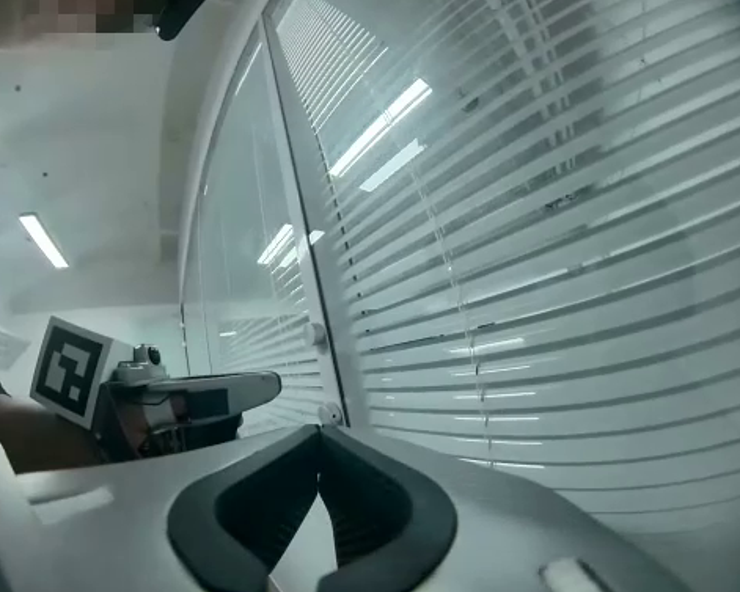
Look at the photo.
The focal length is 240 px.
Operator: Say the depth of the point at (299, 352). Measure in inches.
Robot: Approximately 13.6 inches
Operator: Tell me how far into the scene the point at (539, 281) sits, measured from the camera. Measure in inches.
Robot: Approximately 5.9 inches
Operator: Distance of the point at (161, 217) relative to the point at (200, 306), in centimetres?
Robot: Approximately 240.1 centimetres
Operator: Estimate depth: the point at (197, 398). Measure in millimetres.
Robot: Approximately 125 millimetres
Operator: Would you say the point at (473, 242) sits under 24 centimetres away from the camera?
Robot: Yes
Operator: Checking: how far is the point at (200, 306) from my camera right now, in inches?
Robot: Approximately 42.8 inches
